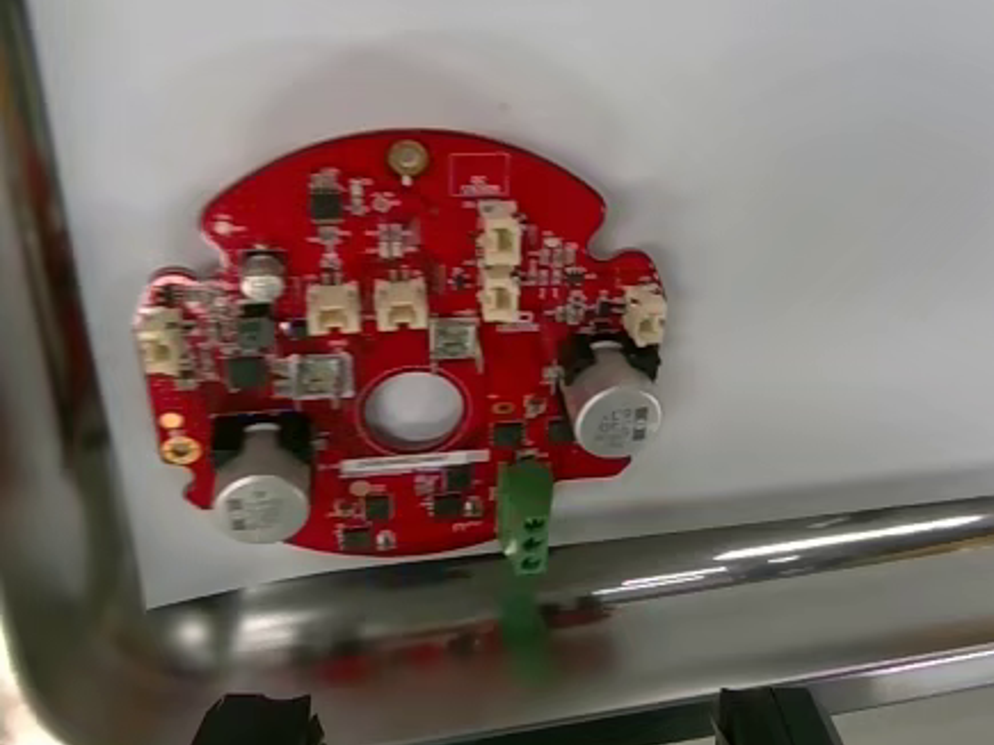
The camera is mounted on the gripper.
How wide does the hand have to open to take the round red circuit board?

Approx. 8.9 cm.

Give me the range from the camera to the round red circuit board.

Approx. 15.8 cm.

